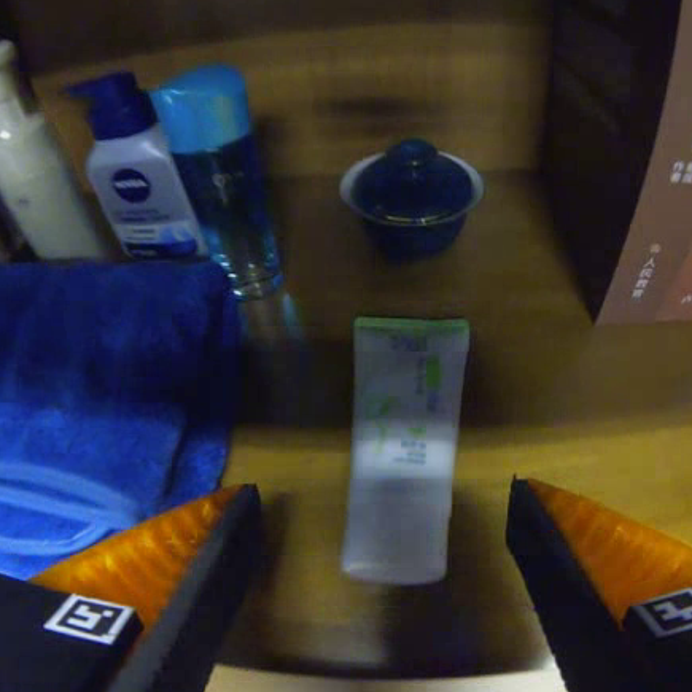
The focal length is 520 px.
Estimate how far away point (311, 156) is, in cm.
36.2
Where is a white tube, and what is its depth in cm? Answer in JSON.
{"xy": [404, 446], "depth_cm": 20.4}
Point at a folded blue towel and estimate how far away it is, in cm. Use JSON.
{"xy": [42, 408], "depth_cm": 15.4}
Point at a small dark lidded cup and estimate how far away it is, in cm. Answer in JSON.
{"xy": [411, 196], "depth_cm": 25.9}
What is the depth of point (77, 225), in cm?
25.5
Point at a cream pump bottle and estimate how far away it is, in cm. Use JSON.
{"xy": [26, 159], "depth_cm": 21.5}
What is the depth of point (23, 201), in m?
0.23
